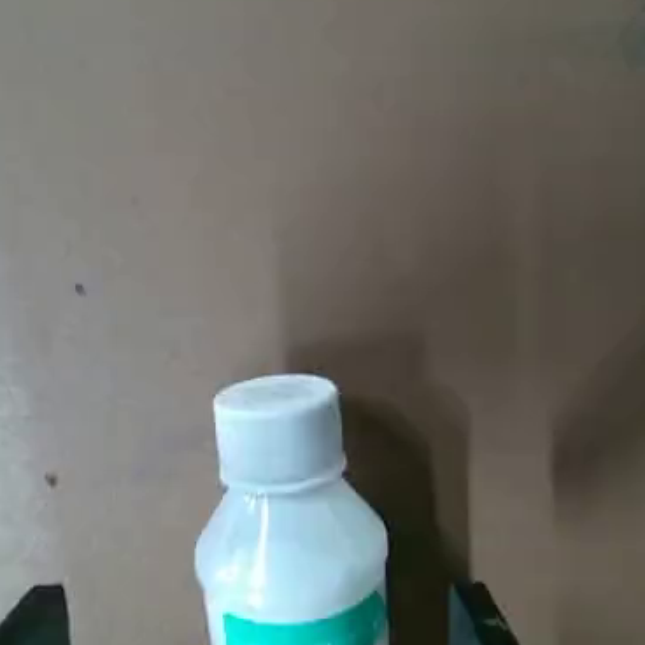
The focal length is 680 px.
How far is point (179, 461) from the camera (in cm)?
18.4
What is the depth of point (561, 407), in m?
0.169
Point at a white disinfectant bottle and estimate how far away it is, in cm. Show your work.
Position in the image: (290, 554)
Edges: (201, 581), (384, 570)
Apparent size = sqrt((384 - 201)^2 + (581 - 570)^2) = 183 px
True size ≈ 4.2 cm
Depth = focal length * true size / apparent size = 680 * 4.2 / 183 = 15.6 cm
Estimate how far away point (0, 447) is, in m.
0.190
